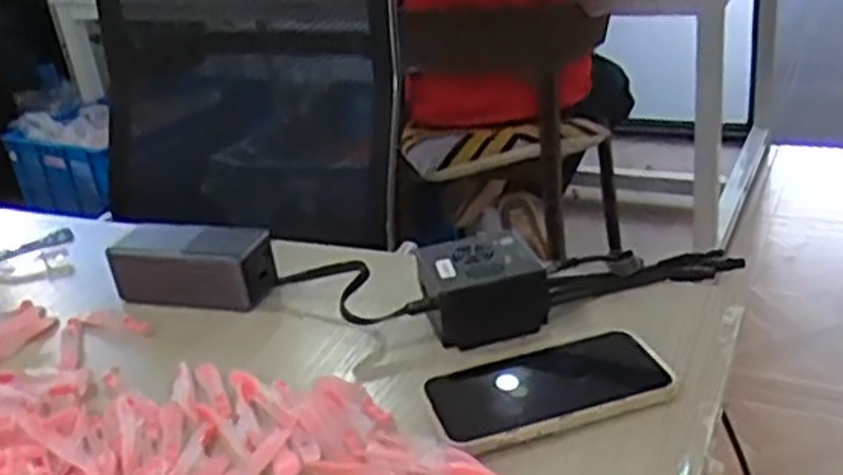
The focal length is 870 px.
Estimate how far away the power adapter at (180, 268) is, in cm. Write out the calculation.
Opposite edges: (107, 261), (276, 270)
Actual span: about 13.5 cm
Span in the image = sqrt((276 - 107)^2 + (270 - 261)^2) = 169 px
Distance = focal length * actual span / span in the image = 870 * 13.5 / 169 = 69.5 cm
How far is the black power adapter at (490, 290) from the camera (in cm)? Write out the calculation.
Opposite edges: (424, 297), (545, 267)
Actual span: about 8.6 cm
Span in the image = sqrt((545 - 424)^2 + (297 - 267)^2) = 125 px
Distance = focal length * actual span / span in the image = 870 * 8.6 / 125 = 59.9 cm
